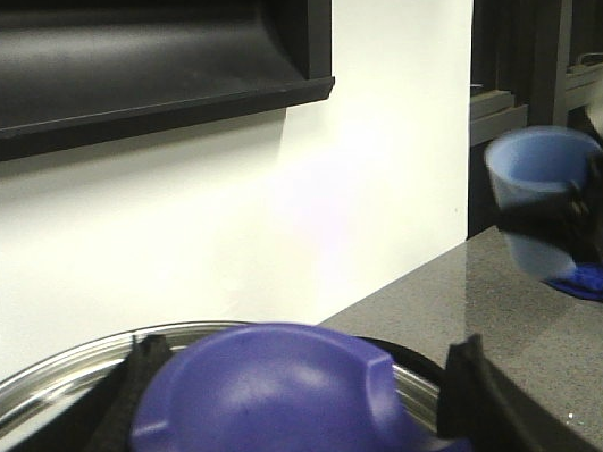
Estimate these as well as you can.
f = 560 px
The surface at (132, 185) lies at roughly 51.9 cm from the camera.
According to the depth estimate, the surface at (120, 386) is 8.7 cm from the camera.
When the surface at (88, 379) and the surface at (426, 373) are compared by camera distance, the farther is the surface at (426, 373).
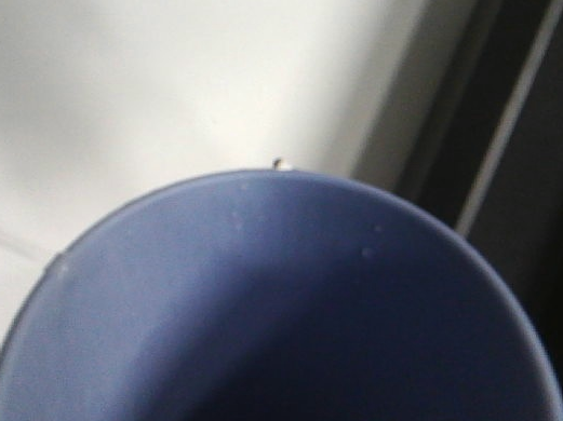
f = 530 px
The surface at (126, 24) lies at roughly 31.2 cm from the camera.
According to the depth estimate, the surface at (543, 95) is 27.5 cm from the camera.
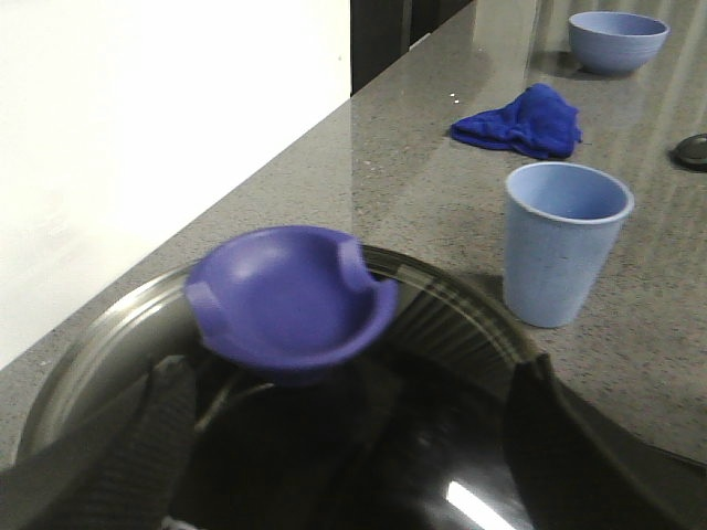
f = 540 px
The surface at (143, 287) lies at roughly 23.2 cm from the camera.
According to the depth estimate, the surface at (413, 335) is 24.8 cm from the camera.
